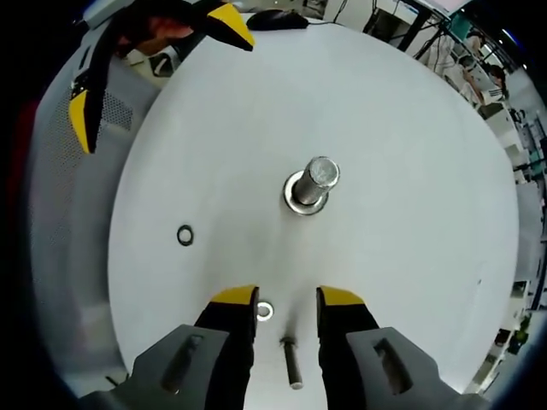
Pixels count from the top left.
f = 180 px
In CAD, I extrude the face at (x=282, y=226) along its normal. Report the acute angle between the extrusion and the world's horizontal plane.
90°
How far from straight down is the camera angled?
9°
